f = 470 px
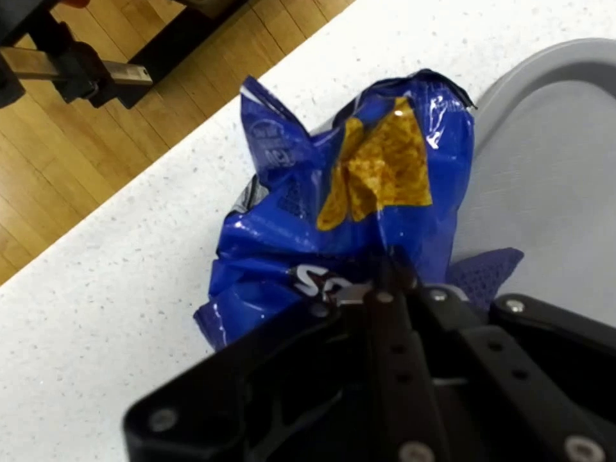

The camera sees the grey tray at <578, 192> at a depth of 27.7 cm.
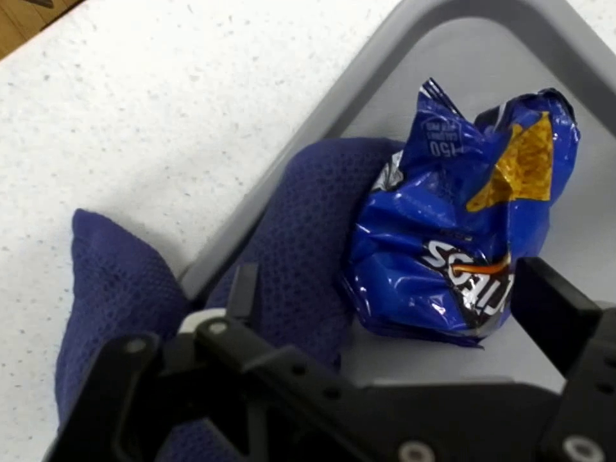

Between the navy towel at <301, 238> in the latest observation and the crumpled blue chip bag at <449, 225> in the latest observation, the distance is 6.4 cm.
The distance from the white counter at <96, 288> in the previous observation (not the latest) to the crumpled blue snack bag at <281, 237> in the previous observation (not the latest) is 18.1 cm.
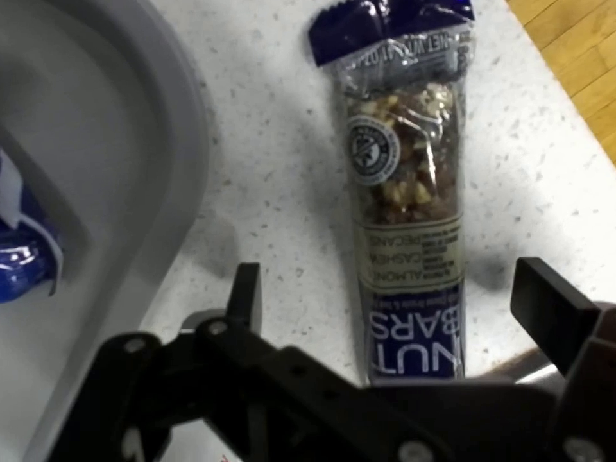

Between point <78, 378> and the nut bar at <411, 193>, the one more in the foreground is the nut bar at <411, 193>.
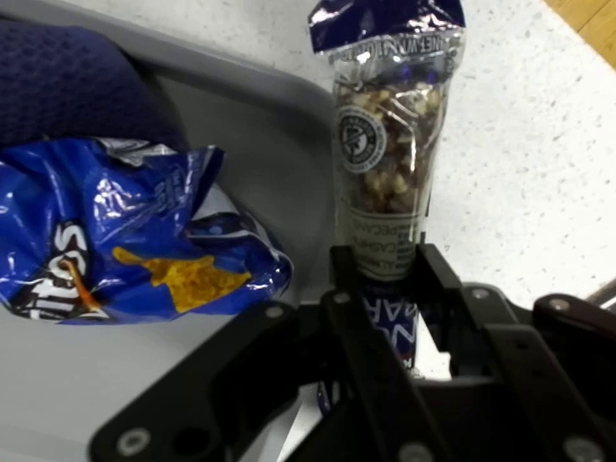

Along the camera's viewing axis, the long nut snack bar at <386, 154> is 14.0 cm out.
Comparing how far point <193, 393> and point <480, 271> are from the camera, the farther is point <480, 271>.
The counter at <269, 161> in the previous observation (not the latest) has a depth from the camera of 15.6 cm.
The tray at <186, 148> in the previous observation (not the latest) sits 13.7 cm from the camera.
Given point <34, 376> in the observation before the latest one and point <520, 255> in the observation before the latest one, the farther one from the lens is point <34, 376> in the observation before the latest one.
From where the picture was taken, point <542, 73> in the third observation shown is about 14.1 cm away.
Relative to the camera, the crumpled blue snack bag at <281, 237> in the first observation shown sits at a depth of 16.4 cm.
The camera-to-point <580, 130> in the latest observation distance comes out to 20.7 cm.
